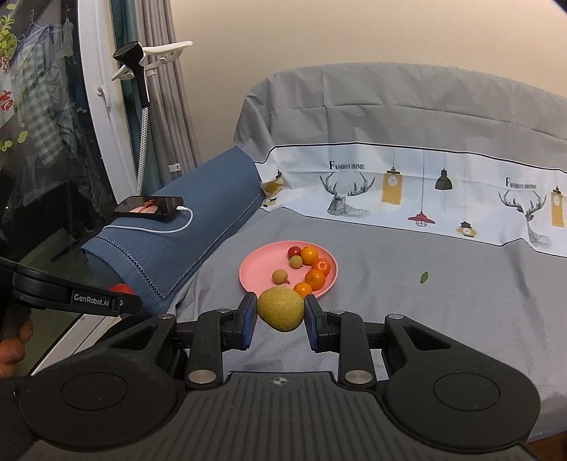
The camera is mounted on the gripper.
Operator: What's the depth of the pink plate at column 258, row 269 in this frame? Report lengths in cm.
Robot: 56.7
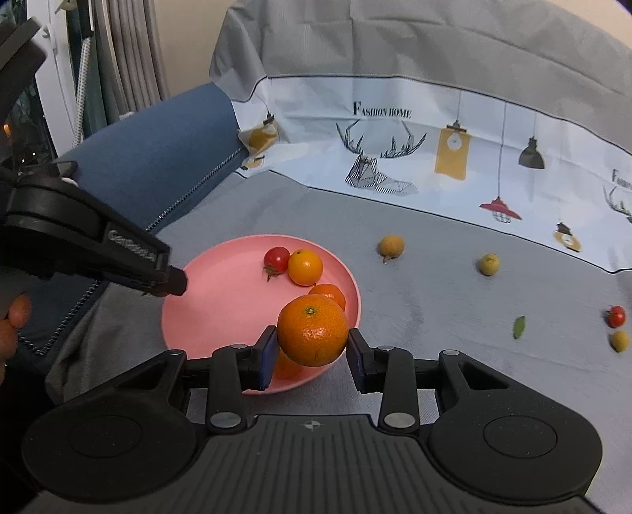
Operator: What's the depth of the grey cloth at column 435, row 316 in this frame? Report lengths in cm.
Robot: 29.2
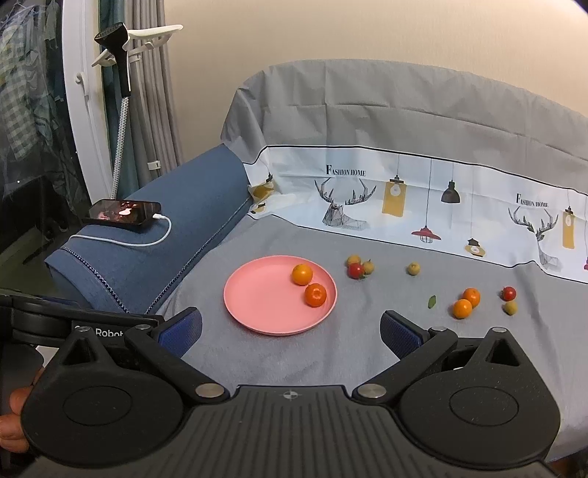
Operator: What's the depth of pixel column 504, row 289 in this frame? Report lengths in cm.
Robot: 44.9
